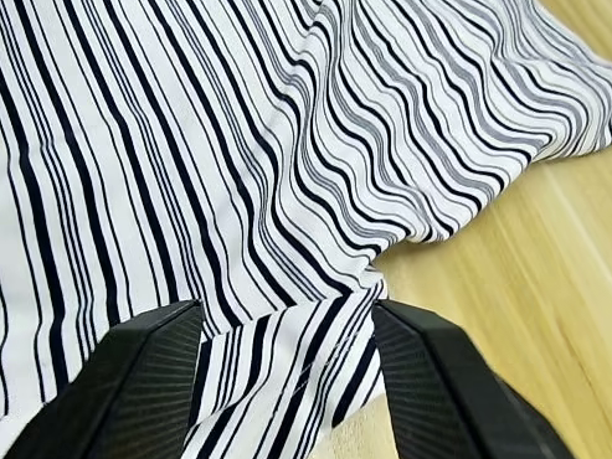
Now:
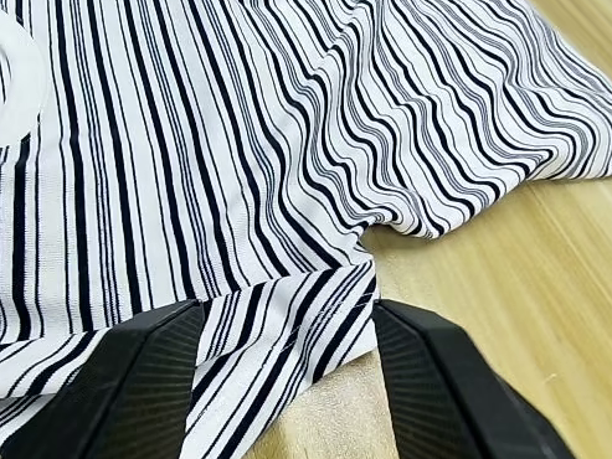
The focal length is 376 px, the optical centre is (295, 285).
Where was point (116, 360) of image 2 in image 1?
on the gripper
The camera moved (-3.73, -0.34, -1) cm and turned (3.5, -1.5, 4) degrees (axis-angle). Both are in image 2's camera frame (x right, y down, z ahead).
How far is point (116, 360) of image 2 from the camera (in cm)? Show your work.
In image 1: it moves with the camera, so can't triangulate
Depth by eye ~ 6.6 cm
